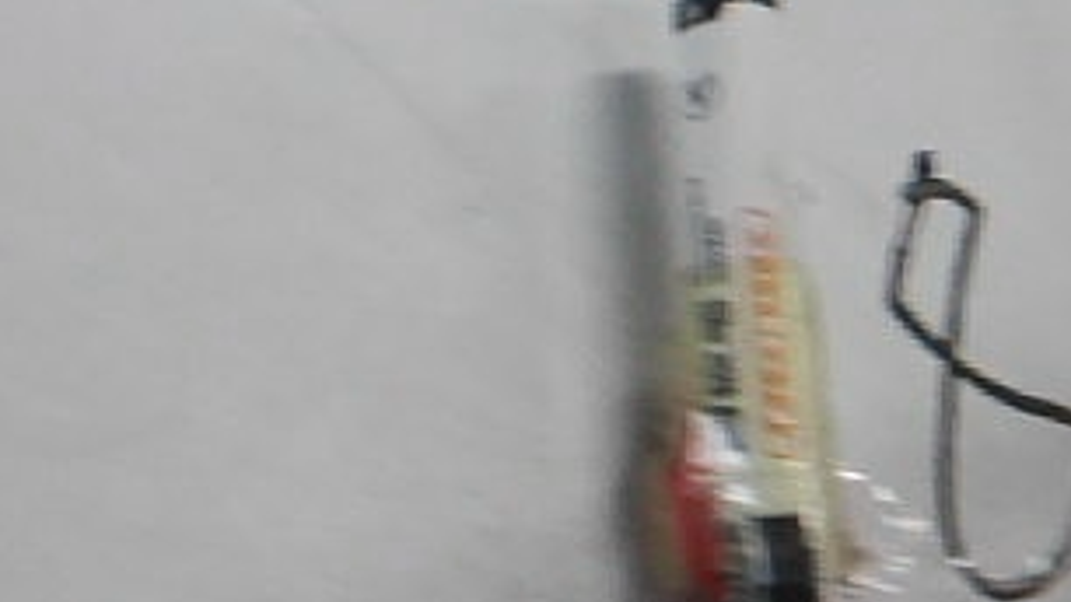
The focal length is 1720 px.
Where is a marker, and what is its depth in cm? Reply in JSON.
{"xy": [750, 481], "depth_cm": 22.4}
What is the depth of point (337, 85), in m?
0.226
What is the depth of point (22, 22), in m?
0.203
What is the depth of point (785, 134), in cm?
27.0
